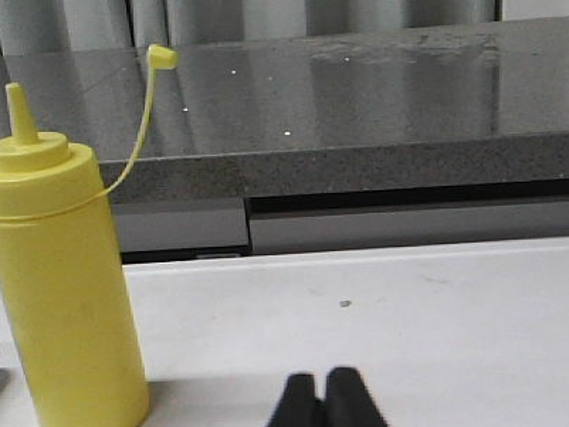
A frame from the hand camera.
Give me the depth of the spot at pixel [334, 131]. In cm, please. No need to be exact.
I'd say 62cm.
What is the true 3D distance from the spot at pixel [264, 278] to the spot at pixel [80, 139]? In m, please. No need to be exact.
It comes to 0.23m.
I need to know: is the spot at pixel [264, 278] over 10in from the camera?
Yes.
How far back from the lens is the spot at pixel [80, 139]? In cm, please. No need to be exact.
The spot at pixel [80, 139] sits about 66cm away.
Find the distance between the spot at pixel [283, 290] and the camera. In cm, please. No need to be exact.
About 55cm.
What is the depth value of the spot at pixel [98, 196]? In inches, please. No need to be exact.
Maybe 14in.
